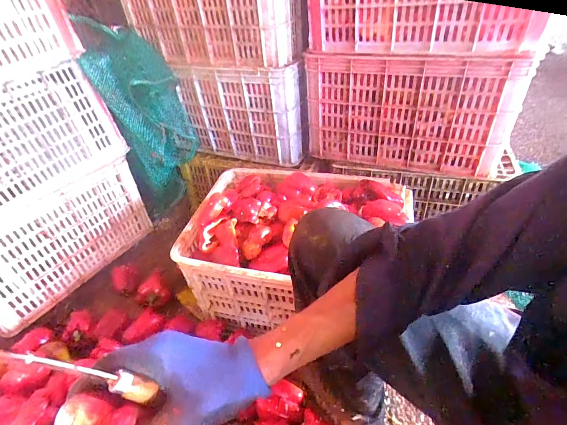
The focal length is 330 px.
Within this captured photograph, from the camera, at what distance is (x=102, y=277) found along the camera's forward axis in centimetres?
105.6

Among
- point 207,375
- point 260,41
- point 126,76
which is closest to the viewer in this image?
point 207,375

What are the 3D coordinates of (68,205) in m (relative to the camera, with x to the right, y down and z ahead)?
(-0.607, -0.020, 0.925)

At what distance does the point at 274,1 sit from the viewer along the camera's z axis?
0.702 m

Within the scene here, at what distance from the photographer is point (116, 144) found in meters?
1.022

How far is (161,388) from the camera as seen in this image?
27.0cm

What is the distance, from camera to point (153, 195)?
122.5 centimetres

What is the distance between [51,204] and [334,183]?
763mm

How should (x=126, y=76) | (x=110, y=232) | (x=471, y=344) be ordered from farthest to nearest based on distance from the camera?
(x=110, y=232) → (x=126, y=76) → (x=471, y=344)

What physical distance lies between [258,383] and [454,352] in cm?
23.6

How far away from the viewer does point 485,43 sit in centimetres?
65.2

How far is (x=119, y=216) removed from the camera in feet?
3.499

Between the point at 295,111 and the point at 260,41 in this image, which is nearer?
the point at 260,41

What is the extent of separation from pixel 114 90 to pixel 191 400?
90.7 cm

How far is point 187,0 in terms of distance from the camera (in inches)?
31.97

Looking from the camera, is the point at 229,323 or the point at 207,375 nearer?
the point at 207,375

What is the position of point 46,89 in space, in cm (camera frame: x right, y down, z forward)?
(-58.8, -30.5, 80.7)

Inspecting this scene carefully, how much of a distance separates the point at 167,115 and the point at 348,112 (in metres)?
0.570

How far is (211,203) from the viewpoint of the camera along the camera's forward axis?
77.9 centimetres

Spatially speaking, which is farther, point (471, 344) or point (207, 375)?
point (471, 344)

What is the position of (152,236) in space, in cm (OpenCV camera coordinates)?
(-48.1, 8.8, 120.1)

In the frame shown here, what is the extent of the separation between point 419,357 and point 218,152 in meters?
0.913

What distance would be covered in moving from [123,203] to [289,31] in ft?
2.397
